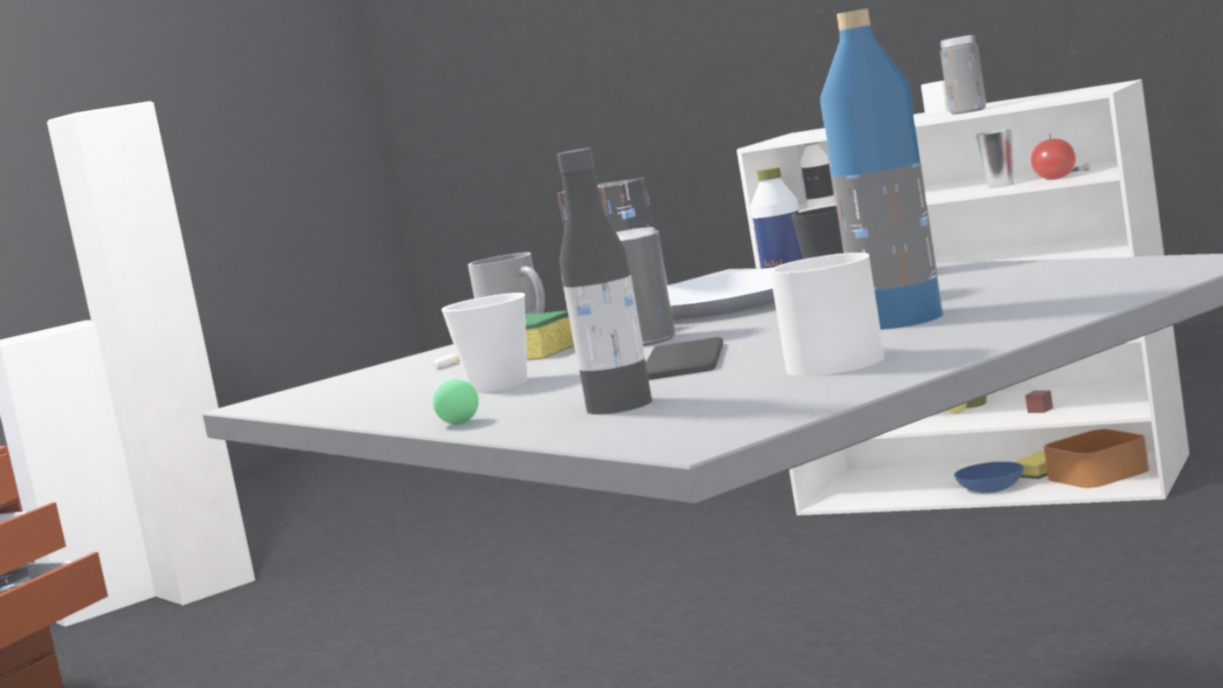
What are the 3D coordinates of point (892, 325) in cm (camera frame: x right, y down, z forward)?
(27.6, -1.8, 168.6)

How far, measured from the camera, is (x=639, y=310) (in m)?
1.844

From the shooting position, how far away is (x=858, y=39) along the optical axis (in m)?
1.669

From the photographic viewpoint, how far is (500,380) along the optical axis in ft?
5.691

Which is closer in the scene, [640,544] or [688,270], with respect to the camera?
[640,544]

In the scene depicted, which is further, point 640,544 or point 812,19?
point 812,19

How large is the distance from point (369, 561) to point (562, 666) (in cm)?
102.1

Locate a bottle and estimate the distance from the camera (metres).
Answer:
[880,175], 1.662 metres

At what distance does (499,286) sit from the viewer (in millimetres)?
2090

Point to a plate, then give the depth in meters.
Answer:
(719, 291), 2.130 meters

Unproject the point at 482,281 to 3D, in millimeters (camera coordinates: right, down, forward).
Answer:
(-157, -76, 2096)

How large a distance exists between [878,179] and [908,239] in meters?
0.066

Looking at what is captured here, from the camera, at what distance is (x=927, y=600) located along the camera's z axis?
287.5 cm

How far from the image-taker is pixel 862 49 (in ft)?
5.463

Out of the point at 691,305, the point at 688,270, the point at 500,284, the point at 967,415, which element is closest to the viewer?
the point at 691,305

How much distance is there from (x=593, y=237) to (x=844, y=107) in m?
0.325

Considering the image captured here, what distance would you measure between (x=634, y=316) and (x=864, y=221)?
0.296 metres

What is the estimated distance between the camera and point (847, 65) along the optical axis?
1665 mm

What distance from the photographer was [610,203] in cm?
214.9
